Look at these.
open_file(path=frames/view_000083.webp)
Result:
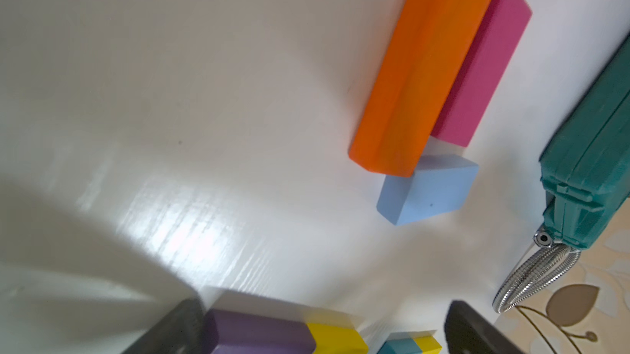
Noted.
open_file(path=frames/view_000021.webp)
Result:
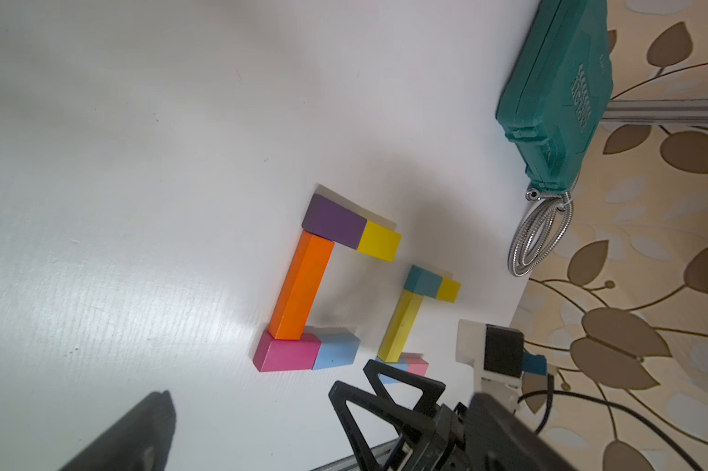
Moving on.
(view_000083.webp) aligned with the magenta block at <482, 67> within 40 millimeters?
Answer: no
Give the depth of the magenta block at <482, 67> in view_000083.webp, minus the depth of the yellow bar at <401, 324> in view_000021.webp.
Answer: -268 millimeters
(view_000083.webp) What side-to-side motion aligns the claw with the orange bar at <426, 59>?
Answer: right 35 millimeters
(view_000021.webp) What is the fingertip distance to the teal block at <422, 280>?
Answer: ~306 millimeters
